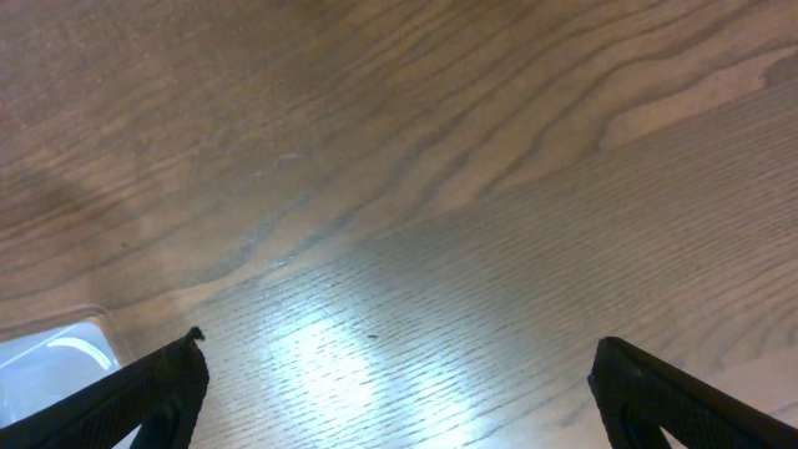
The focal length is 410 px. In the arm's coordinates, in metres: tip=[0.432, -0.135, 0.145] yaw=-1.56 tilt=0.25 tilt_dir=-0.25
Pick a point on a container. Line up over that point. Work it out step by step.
Container: pixel (50, 356)
Where the gripper would land: (380, 232)
Offset right in the image ≈ -0.209 m
Offset up in the image ≈ -0.080 m
Image right, in the arm's axes = (cos(yaw), sin(yaw)) = (cos(-1.56), sin(-1.56)) = (0.011, -1.000)
Image up, in the arm's axes = (-sin(yaw), cos(yaw)) = (1.000, 0.011)
Move = offset right · image right + offset up · image up = -0.209 · (0.011, -1.000) + (-0.080) · (1.000, 0.011) = (-0.082, 0.208) m
New position = tip + move = (0.432, -0.135) + (-0.082, 0.208) = (0.350, 0.073) m
Length of the move = √((-0.082)² + 0.208²) = 0.224 m
Already lined up (within 0.02 m)? 0.224 ≥ 0.02, so no
